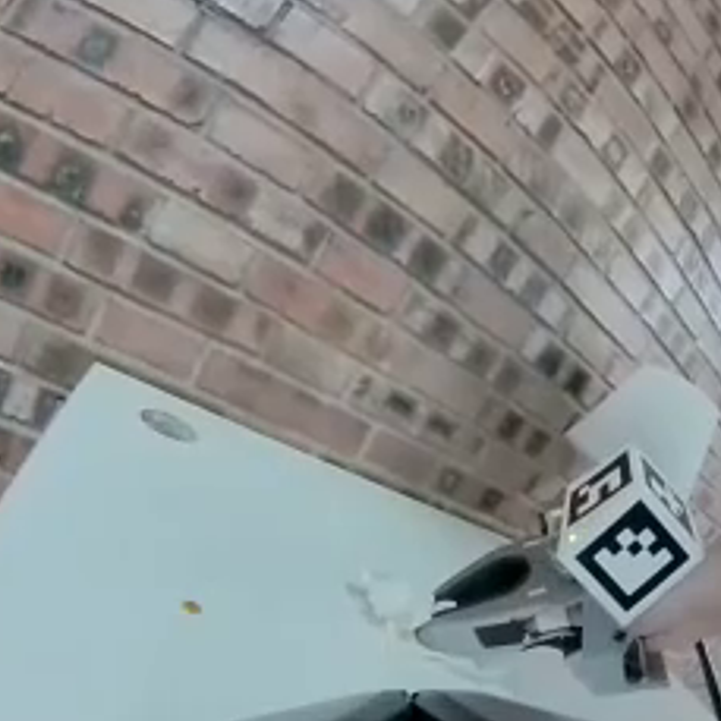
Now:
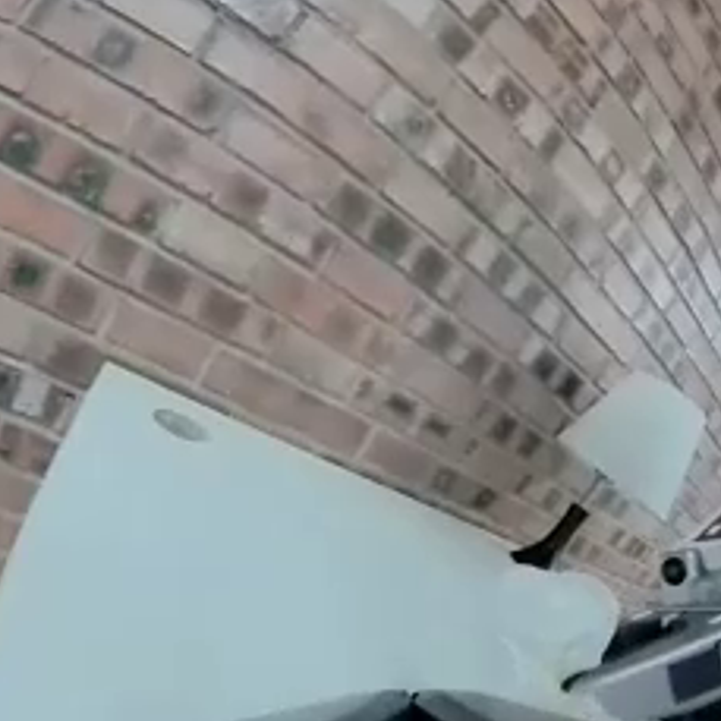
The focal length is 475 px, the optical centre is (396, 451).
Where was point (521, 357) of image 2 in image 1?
[525, 351]
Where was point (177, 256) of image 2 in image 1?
[166, 253]
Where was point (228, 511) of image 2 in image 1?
[214, 512]
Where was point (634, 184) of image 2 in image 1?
[637, 170]
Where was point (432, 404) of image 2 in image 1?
[435, 401]
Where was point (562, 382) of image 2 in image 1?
[569, 377]
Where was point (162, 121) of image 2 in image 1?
[146, 116]
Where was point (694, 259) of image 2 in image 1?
[702, 247]
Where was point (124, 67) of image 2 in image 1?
[107, 64]
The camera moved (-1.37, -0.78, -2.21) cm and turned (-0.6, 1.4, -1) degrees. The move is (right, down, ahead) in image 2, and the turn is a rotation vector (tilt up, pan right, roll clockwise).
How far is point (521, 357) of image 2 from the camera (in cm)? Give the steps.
In image 1: (525, 351)
Lens distortion: small
With the camera's turn undone = (525, 351) rotated by (0.6, -1.4, 1) degrees = (515, 349)
Shift in y = 349 − 357 = -8 px, too small to triangulate
Depth by eye ≈ 71.2 cm
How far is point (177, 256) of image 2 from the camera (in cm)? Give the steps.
In image 1: (166, 253)
Lens distortion: too large to triangulate
Depth by eye ≈ 46.9 cm
